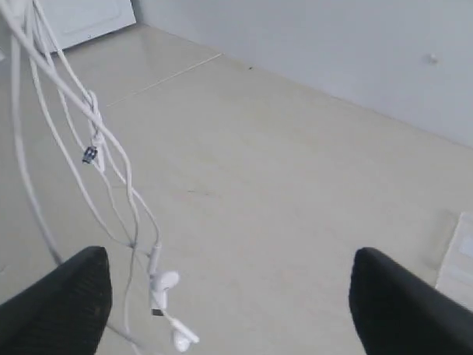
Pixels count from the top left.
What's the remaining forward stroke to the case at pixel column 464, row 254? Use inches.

11.1

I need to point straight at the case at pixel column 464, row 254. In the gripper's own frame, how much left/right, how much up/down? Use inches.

right by 10.7; down by 6.9

